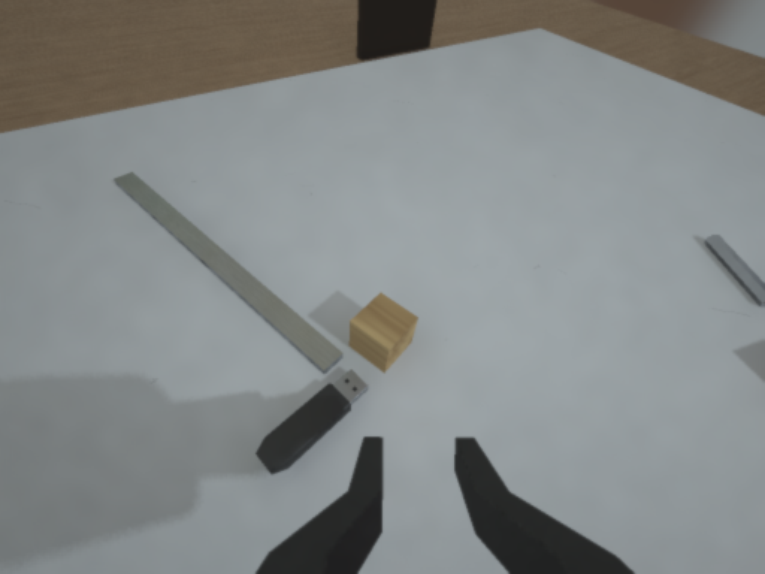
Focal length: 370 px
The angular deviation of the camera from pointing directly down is 40 deg.
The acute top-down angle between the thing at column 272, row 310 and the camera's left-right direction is 41 deg.
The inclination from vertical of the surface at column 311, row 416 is 90 deg.
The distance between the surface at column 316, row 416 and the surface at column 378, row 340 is 4 centimeters.
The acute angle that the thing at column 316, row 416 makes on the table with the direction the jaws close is 46 deg.
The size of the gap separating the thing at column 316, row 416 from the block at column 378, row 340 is 1 centimeter.
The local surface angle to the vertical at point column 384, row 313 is 90 deg.
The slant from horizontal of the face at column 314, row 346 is 0 deg.
